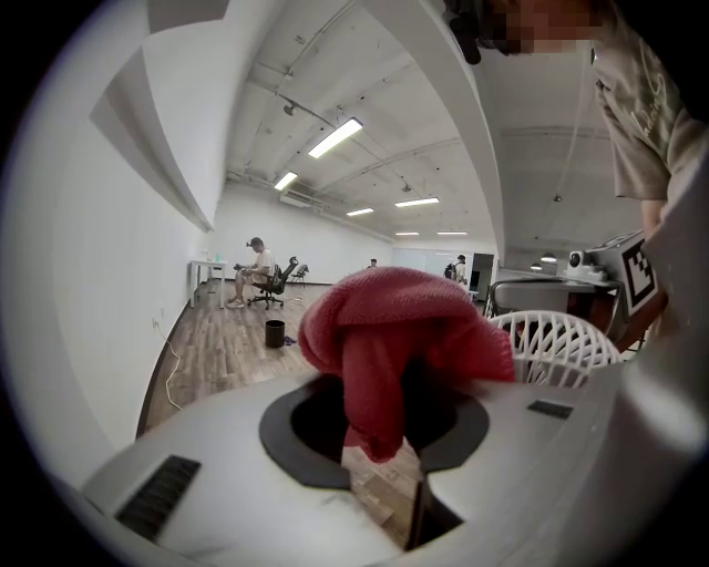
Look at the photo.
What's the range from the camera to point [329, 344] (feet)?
0.2 ft
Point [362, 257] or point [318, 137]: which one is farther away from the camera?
Point [362, 257]
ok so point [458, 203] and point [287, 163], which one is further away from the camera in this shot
Point [458, 203]
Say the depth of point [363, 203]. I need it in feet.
17.2 ft
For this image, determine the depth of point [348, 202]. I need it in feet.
17.4 ft
